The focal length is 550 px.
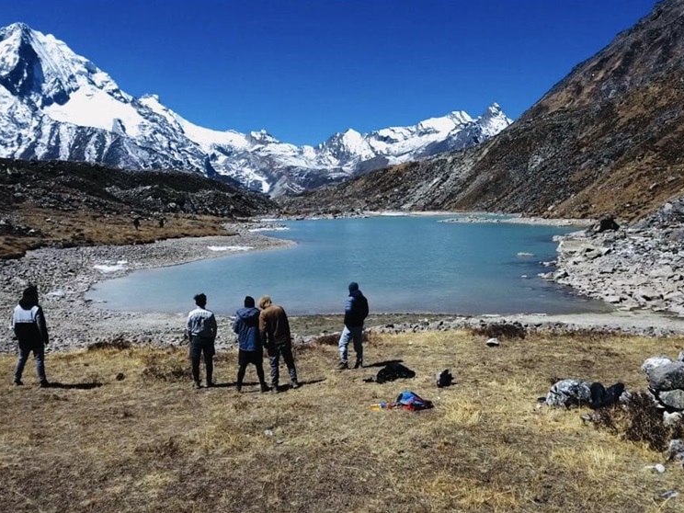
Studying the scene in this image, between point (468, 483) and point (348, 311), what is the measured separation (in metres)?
7.70

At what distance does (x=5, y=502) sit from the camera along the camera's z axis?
27.3 ft

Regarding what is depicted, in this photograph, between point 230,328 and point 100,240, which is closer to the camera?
point 230,328

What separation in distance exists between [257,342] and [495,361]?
7.22 metres

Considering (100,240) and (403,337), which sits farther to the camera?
(100,240)

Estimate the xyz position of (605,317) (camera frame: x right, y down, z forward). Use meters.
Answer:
(12.59, 2.92, 25.82)

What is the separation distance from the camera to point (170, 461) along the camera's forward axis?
963cm

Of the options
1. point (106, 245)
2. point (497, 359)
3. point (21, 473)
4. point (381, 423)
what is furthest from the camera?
point (106, 245)

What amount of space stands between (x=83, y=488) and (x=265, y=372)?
26.5ft

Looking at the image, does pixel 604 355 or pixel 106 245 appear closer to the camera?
pixel 604 355

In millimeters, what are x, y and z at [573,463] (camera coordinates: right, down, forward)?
(3814, 3417, 8930)

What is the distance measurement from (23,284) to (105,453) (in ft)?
102

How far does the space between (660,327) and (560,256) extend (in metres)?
28.4

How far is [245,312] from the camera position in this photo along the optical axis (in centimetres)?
1362

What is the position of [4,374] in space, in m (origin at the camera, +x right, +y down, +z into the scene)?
(-9.63, 3.38, 16.25)

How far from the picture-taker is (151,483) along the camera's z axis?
8847 millimetres

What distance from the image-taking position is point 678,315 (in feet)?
83.4

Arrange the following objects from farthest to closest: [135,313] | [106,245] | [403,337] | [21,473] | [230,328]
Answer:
[106,245]
[135,313]
[230,328]
[403,337]
[21,473]

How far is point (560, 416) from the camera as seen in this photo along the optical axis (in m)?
11.1

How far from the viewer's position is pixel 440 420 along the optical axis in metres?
11.2

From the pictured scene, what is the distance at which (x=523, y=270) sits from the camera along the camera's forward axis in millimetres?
44286

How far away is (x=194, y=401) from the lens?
1349 cm

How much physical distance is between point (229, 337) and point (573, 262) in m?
30.8
